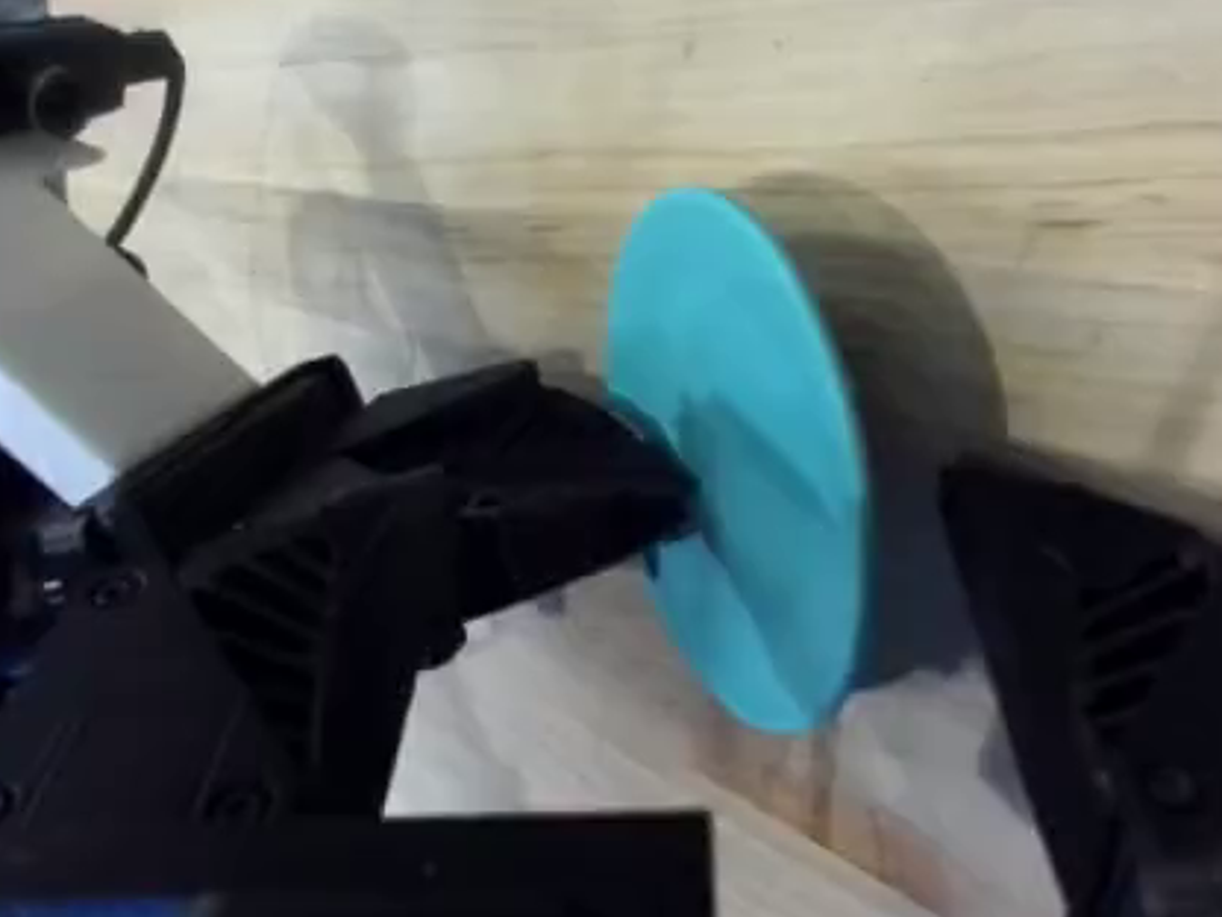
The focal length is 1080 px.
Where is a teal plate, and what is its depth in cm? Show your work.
Pixel: (727, 380)
Edges: (684, 189), (806, 728)
Size in pixels = sqrt((806 - 684)**2 + (728 - 189)**2) = 553 px
True size ~ 10.8 cm
Depth = focal length * true size / size in pixels = 1080 * 10.8 / 553 = 21.1 cm
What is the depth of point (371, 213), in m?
0.37
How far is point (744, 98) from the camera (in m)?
0.24
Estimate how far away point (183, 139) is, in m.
0.48
